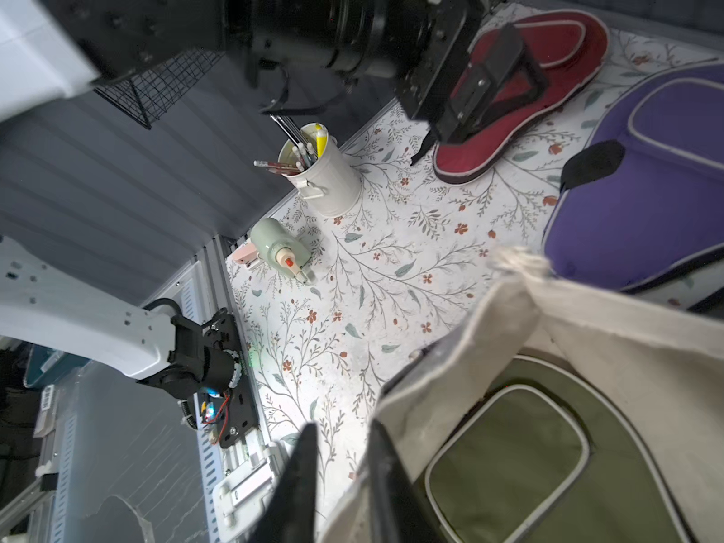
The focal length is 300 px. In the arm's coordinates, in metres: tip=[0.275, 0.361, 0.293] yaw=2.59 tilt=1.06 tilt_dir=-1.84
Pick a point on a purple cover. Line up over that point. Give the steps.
Purple cover: pixel (696, 197)
Where the gripper would land: (349, 441)
Error right in the picture ≈ 0.248 m
Error up in the picture ≈ 0.202 m
Picture right, in the arm's axes = (cos(yaw), sin(yaw)) = (cos(2.59), sin(2.59)) = (-0.852, 0.524)
Picture up, in the arm's axes = (-sin(yaw), cos(yaw)) = (-0.524, -0.852)
Move = error right * picture right + error up * picture up = 0.248 * (-0.852, 0.524) + 0.202 * (-0.524, -0.852) = (-0.317, -0.042) m
New position = tip + move = (0.275, 0.361) + (-0.317, -0.042) = (-0.042, 0.319) m
Length of the move = sqrt((-0.317)^2 + (-0.042)^2) = 0.320 m
Lined up to begin with (within 0.02 m)? 0.320 >= 0.02, so no
